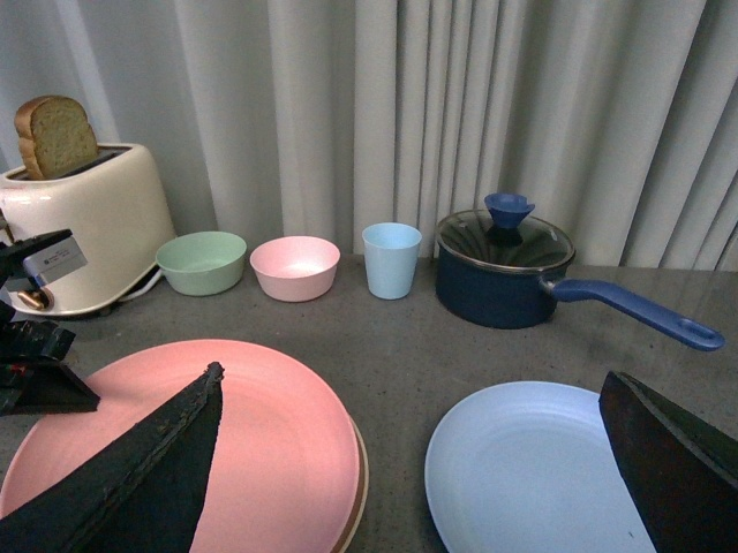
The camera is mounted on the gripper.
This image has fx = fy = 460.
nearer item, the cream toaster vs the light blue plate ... The light blue plate.
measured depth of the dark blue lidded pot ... 50.0 cm.
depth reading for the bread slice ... 52.4 cm.
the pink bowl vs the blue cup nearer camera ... The blue cup.
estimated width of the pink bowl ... 10.8 cm.
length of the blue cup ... 10.5 cm.
